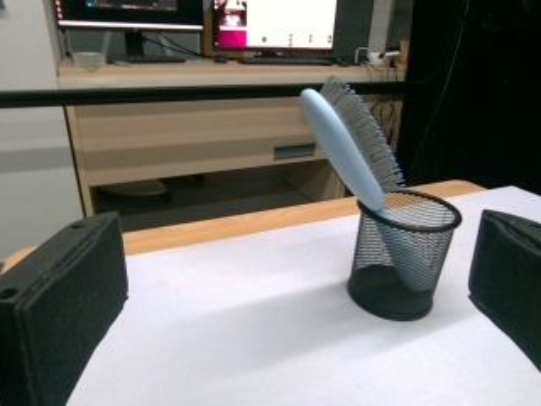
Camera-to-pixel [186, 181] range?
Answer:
Maybe 2.24 meters.
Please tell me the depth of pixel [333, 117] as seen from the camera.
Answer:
Looks like 0.26 meters.
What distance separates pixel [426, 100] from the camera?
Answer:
It's roughly 1.46 meters from the lens.
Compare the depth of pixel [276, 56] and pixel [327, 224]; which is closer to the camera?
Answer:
Pretty sure it's pixel [327, 224].
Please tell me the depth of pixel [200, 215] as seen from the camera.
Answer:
I'd estimate 1.86 meters.
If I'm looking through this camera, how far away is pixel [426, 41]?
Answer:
Somewhere near 1.40 meters.
